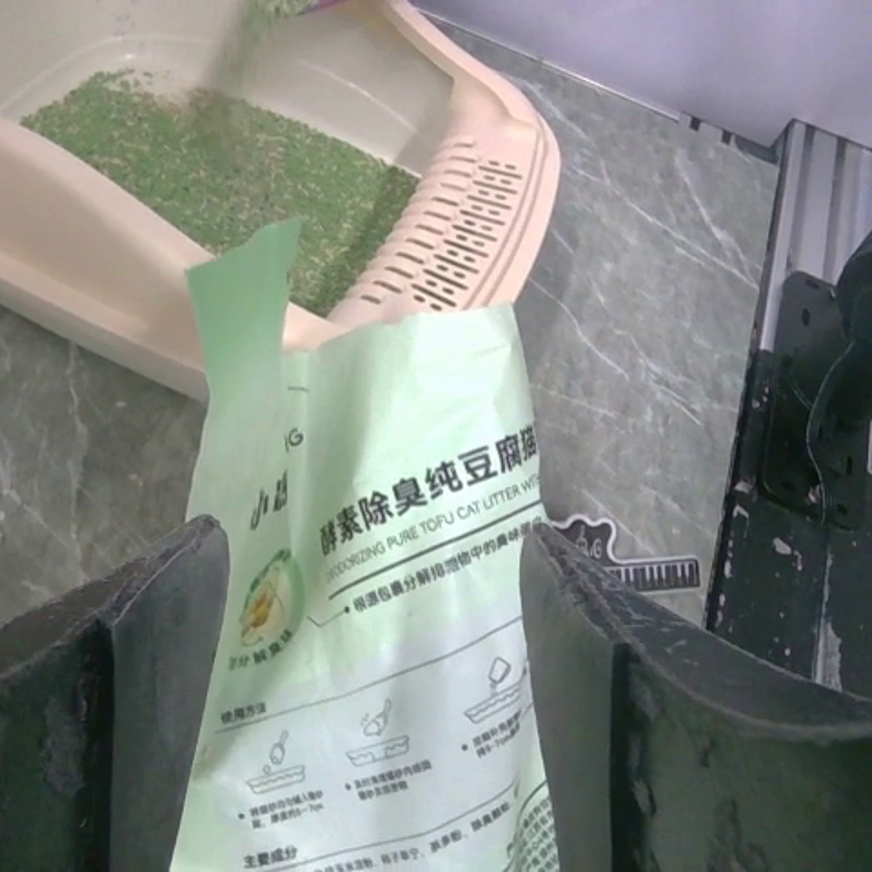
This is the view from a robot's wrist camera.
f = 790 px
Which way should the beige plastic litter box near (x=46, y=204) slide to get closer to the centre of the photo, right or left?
right

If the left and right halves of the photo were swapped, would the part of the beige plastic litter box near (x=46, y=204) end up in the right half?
yes

